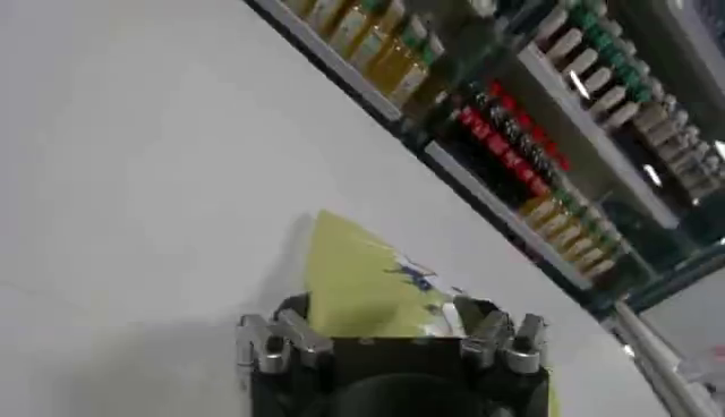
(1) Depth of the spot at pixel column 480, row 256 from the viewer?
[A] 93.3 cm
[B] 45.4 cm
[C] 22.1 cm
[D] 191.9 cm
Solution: [B] 45.4 cm
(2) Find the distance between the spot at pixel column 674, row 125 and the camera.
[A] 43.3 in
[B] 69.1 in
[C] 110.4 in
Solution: [A] 43.3 in
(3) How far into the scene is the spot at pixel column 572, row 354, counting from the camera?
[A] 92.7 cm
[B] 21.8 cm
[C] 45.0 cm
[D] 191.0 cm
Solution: [C] 45.0 cm
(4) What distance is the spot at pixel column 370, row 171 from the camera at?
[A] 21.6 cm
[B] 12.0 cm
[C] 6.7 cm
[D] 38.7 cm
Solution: [D] 38.7 cm
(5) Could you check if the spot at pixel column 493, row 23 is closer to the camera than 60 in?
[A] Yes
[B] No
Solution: [A] Yes
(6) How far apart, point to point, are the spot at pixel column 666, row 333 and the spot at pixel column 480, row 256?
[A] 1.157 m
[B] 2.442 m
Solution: [A] 1.157 m
